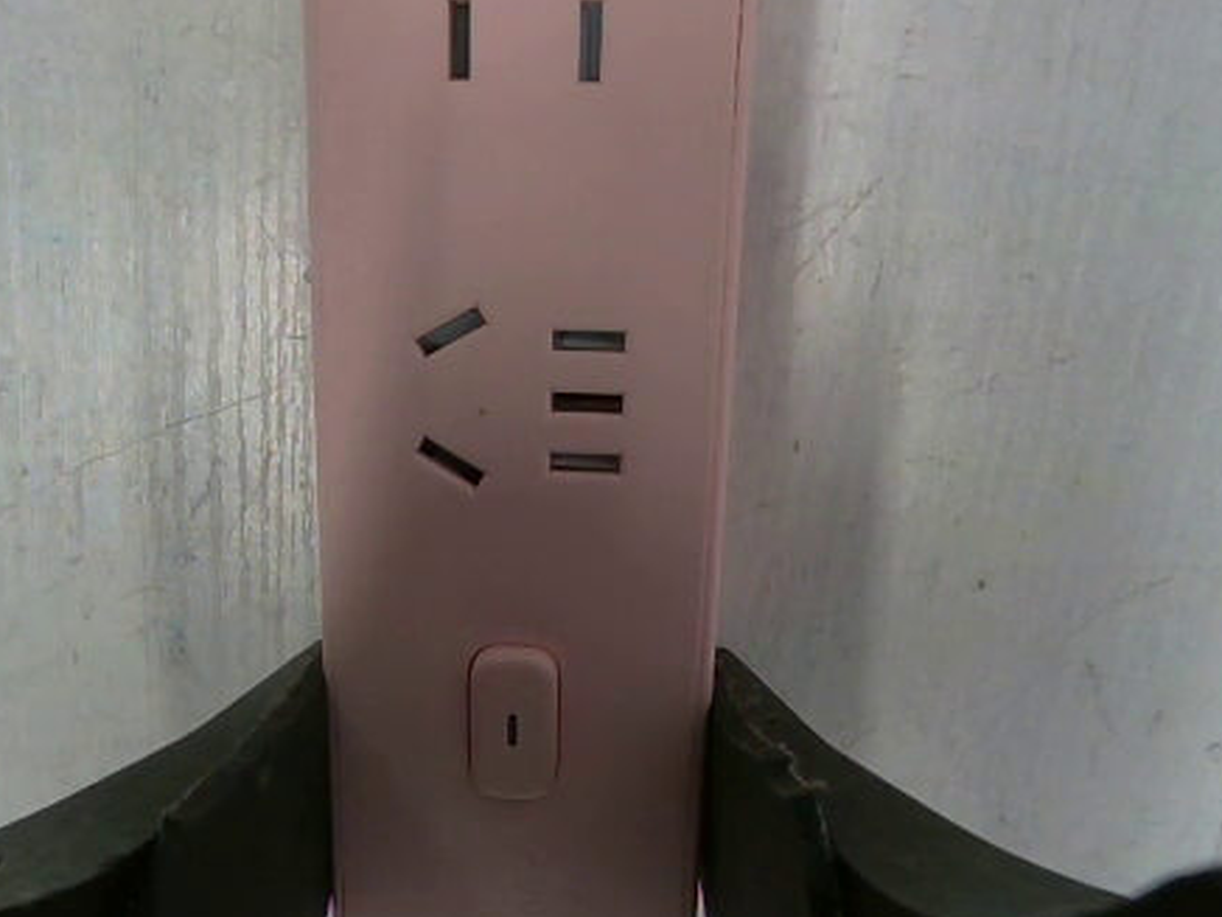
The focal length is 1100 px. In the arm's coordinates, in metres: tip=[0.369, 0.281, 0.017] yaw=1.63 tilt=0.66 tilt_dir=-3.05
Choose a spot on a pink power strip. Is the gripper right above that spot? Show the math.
Pink power strip: pixel (528, 23)
Where the gripper would land: (523, 669)
Error right in the picture ≈ 0.003 m
Error up in the picture ≈ 0.075 m
Picture right, in the arm's axes = (cos(yaw), sin(yaw)) = (cos(1.63), sin(1.63)) = (-0.059, 0.998)
Picture up, in the arm's axes = (-sin(yaw), cos(yaw)) = (-0.998, -0.059)
Move = error right * picture right + error up * picture up = 0.003 * (-0.059, 0.998) + 0.075 * (-0.998, -0.059) = (-0.075, -0.001) m
Target = tip + move = (0.369, 0.281) + (-0.075, -0.001) = (0.294, 0.280) m
Distance to move = sqrt((-0.075)^2 + (-0.001)^2) = 0.075 m
Lined up (within 0.02 m)? 0.075 >= 0.02, so no
